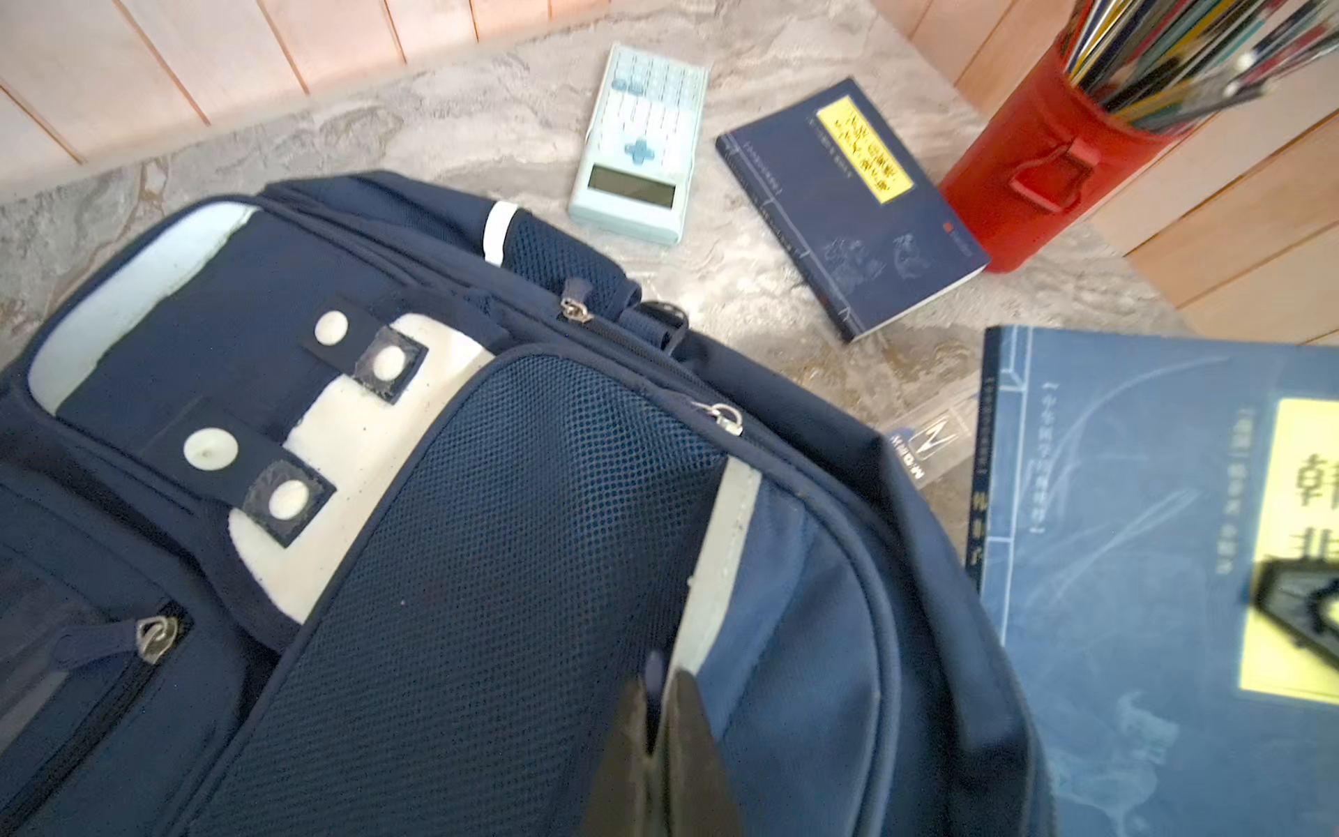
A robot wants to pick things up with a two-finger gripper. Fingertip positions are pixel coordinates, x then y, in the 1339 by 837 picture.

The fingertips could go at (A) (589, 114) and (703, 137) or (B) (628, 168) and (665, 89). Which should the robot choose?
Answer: A

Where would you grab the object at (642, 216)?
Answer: [[587, 124], [699, 161]]

